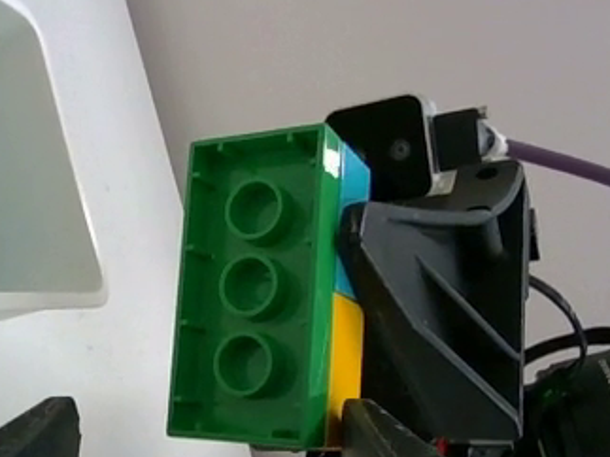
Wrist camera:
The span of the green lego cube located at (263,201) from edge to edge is 3 cm.
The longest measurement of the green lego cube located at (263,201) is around 6 cm.
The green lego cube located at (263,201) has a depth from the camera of 16 cm.
